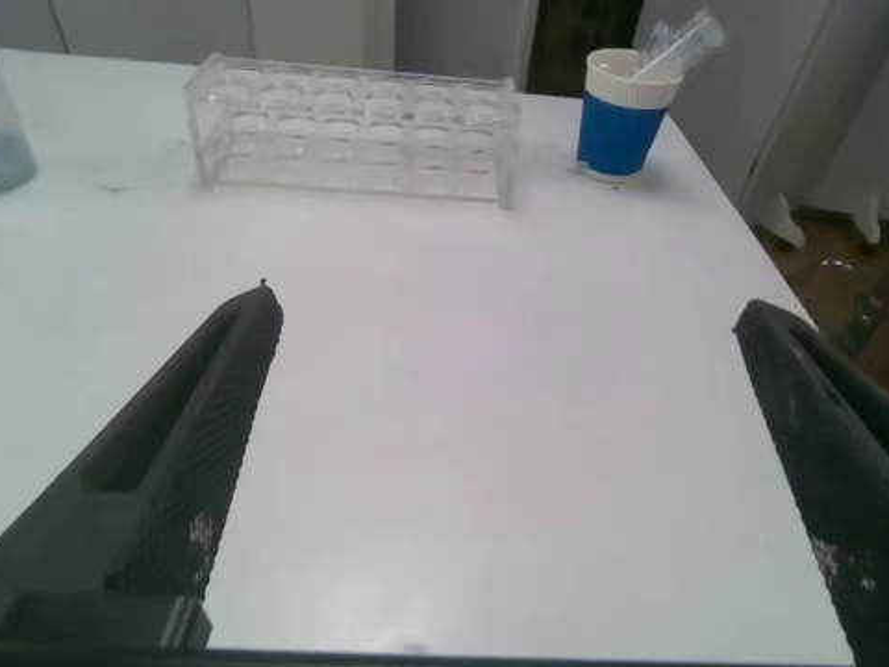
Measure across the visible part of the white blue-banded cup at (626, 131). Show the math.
True size ≈ 10.4 cm
Endpoints: (622, 177), (636, 50)
Size in pixels = sqrt((636 - 622)^2 + (177 - 50)^2) = 128 px
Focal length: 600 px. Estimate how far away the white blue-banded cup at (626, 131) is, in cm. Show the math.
Distance from the camera = focal length * true size / size in pixels = 600 * 10.4 / 128 = 48.8 cm
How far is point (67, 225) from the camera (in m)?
0.40
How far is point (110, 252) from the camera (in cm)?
38.4
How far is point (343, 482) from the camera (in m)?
0.28
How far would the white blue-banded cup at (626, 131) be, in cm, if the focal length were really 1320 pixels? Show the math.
Distance from the camera = focal length * true size / size in pixels = 1320 * 10.4 / 128 = 107.2 cm
